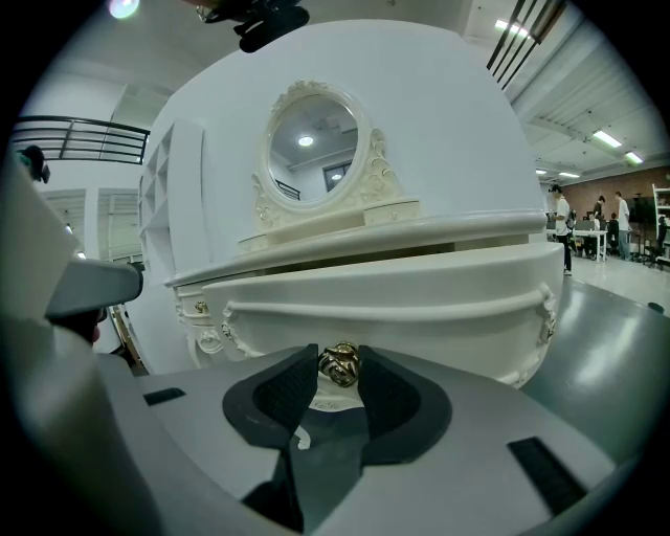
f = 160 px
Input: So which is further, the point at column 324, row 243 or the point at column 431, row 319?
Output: point at column 324, row 243
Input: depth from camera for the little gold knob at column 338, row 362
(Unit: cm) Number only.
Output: 9.5
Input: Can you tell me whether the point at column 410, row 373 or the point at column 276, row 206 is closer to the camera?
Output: point at column 410, row 373
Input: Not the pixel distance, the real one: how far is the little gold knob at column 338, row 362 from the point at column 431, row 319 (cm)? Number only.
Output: 6.4
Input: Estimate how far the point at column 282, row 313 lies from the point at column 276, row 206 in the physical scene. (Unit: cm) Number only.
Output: 64.9
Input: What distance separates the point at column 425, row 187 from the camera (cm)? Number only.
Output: 47.9
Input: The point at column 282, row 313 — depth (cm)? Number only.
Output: 11.8
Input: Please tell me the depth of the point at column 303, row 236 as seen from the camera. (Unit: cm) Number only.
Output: 56.6
